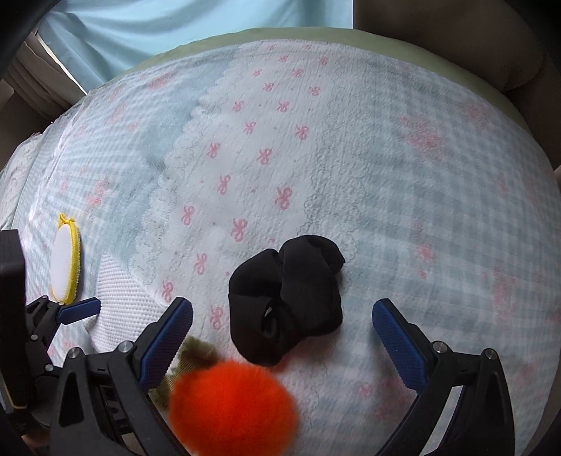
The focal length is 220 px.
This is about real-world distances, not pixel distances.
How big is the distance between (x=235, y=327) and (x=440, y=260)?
13.8 centimetres

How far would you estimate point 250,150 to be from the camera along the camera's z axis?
6.37 inches

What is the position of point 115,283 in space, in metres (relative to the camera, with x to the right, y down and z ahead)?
(-0.154, 0.041, 0.154)

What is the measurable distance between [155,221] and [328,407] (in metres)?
0.194

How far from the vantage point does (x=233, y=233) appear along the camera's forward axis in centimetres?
14.6

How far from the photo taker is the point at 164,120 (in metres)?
0.196

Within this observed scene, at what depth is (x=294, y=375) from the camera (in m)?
0.117

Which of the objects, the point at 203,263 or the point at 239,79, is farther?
the point at 239,79

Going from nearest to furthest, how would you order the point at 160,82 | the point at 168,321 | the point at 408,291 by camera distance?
the point at 168,321
the point at 408,291
the point at 160,82

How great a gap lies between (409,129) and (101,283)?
326mm

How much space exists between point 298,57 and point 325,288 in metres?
0.256

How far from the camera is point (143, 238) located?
0.524 ft

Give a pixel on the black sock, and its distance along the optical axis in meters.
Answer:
(286, 302), 0.092 meters

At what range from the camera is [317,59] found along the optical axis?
0.181m

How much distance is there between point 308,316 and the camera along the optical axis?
8.8 centimetres

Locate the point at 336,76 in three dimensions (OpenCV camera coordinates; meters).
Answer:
(0.057, -0.170, 0.171)

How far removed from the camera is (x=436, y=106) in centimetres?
14.8

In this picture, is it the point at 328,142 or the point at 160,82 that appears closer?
the point at 328,142
